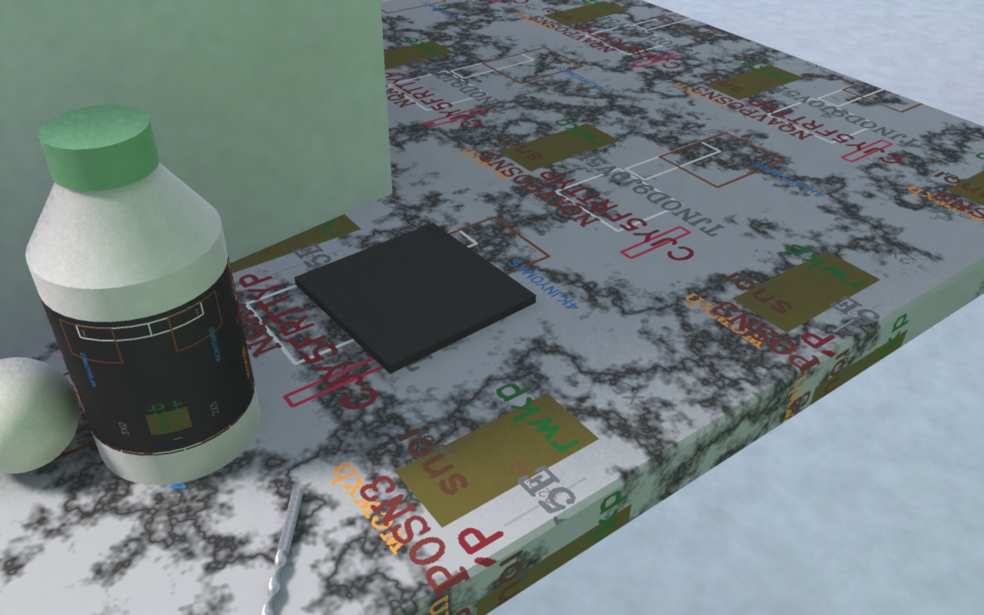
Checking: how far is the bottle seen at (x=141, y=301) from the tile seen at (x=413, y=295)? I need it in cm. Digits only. 15
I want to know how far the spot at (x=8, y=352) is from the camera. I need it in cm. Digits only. 34
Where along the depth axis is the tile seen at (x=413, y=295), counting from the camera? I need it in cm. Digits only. 38
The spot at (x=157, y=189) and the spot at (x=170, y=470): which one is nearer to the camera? spot at (x=157, y=189)
